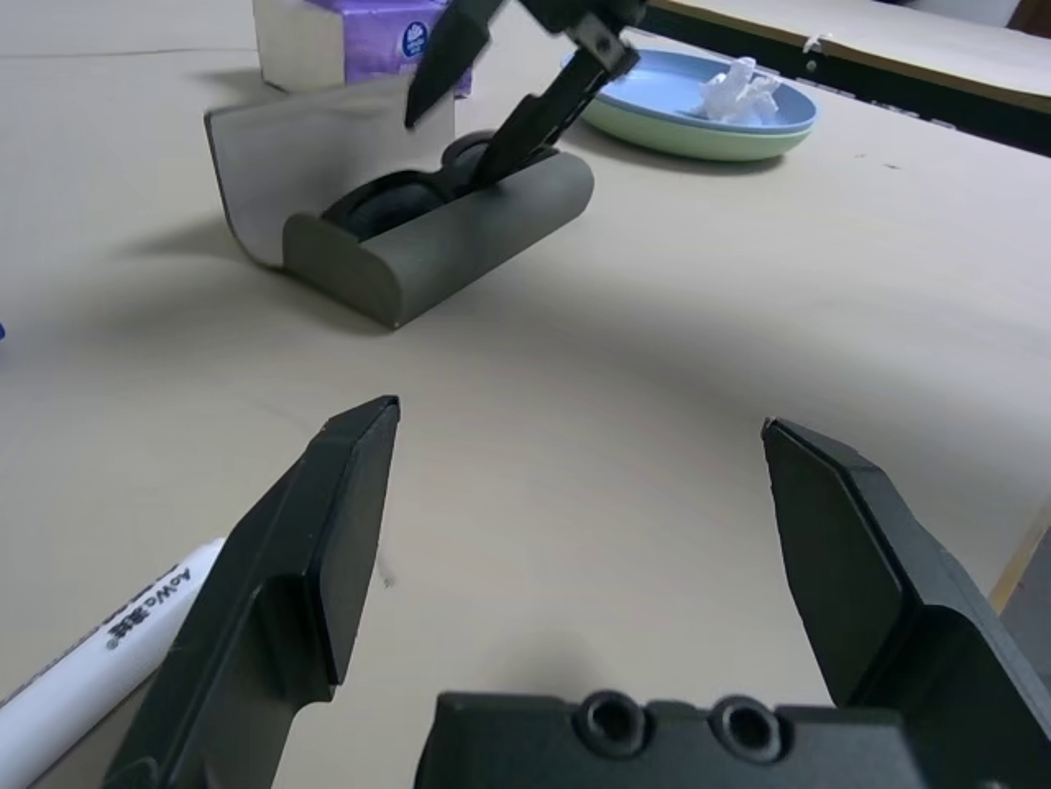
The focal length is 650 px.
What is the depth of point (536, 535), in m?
0.17
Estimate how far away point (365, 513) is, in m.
0.10
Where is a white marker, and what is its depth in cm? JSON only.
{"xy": [59, 705], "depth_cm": 11.7}
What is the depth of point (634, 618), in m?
0.16
